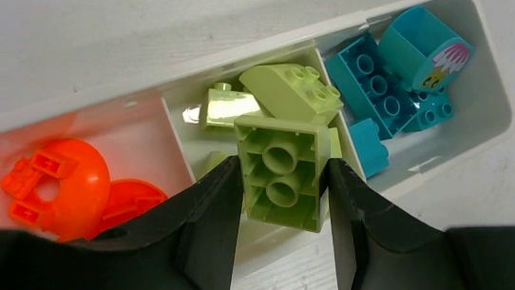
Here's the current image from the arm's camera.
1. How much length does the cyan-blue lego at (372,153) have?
3.1cm
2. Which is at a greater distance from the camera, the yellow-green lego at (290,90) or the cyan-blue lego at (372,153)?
the cyan-blue lego
